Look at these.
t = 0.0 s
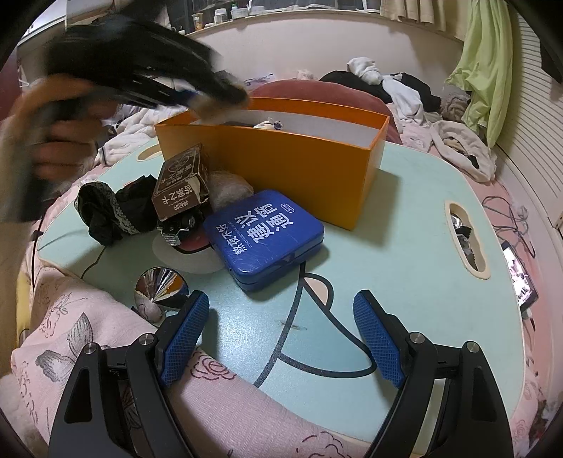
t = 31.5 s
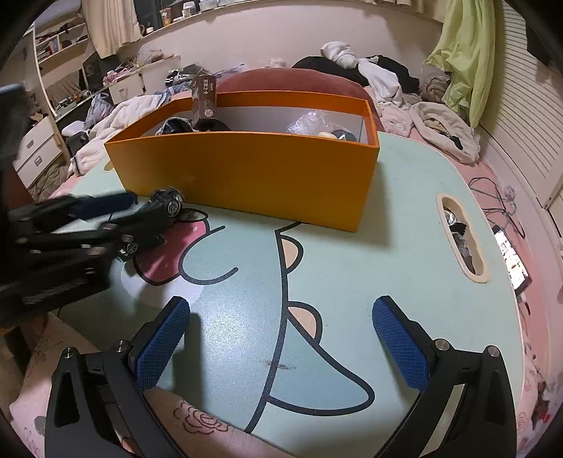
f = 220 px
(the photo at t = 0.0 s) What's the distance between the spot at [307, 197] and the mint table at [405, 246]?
About 8.5 centimeters
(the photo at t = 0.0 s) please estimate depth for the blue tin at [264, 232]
About 13.3 centimeters
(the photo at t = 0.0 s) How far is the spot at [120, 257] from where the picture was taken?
About 15.0 centimeters
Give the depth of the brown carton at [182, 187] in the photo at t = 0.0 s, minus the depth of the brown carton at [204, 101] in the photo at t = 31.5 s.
-5.7 centimeters
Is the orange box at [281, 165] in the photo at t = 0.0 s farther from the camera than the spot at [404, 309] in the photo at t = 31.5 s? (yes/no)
Yes
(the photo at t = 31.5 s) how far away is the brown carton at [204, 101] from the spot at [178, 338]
About 21.5 centimeters
